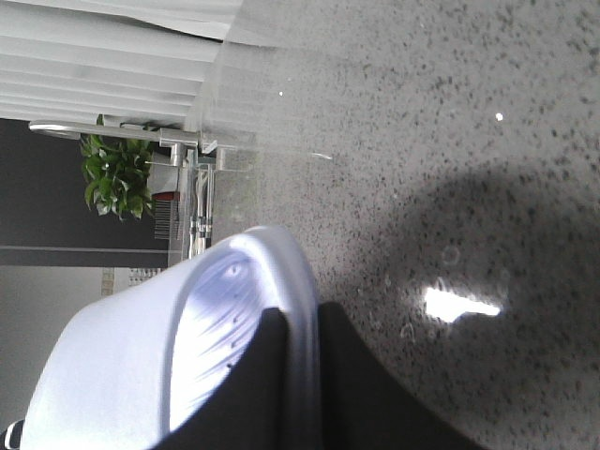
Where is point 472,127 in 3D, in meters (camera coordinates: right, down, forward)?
(0.069, -0.036, 0.188)

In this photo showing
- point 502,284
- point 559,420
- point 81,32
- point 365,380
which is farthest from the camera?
point 81,32

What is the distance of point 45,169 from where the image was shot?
1.762 meters

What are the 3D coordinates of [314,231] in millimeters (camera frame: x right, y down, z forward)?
(8, 12, 349)

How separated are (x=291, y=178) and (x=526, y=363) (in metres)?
0.285

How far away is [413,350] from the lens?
216mm

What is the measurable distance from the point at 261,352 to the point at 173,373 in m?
0.095

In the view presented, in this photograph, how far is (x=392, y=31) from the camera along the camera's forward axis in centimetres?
25.6

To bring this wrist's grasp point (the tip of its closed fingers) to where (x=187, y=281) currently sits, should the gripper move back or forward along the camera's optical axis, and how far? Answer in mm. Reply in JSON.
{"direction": "forward", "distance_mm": 52}

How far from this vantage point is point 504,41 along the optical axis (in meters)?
0.174

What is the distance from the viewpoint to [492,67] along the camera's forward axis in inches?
7.07

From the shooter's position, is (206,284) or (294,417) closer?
(294,417)

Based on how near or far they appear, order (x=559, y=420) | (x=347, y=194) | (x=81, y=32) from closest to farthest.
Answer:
(x=559, y=420)
(x=347, y=194)
(x=81, y=32)

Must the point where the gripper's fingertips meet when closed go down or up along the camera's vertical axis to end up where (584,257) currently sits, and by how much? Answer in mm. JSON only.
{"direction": "up", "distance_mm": 19}

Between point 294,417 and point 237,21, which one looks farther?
point 237,21

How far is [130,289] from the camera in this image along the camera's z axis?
0.665 feet

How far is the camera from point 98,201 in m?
1.611

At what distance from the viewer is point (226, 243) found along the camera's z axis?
155 mm

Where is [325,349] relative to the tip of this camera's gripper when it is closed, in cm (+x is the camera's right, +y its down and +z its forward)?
(0.4, -0.4, -2.1)

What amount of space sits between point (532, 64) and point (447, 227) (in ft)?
0.232

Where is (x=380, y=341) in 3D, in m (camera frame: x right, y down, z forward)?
(0.041, 0.067, 0.245)

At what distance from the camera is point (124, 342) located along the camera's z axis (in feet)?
0.595

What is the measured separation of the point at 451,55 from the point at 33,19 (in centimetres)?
82.4

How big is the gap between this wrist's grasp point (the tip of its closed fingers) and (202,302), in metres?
0.074

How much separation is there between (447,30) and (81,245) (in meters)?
1.921

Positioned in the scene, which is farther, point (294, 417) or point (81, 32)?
point (81, 32)

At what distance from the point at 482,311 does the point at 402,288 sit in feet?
0.183
